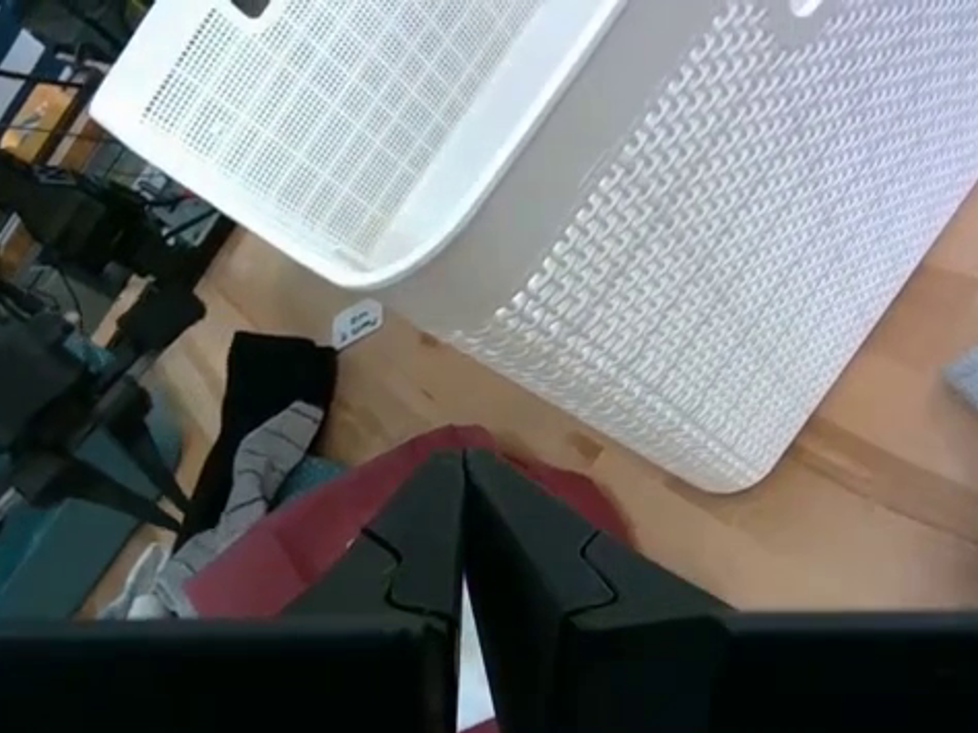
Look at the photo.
Q1. Does a rightward nudge carry the maroon cloth at 291,548 away from the centre or toward the centre of the image?
A: toward the centre B: away from the centre
A1. A

Q2. Which side border of the image, right or left, has less space between it and the maroon cloth at 291,548?
A: left B: right
A2. A

Q3. Would a gripper nudging the black fabric cloth at 281,372 straight to the image's closest side edge push it right or left?
A: right B: left
A3. B

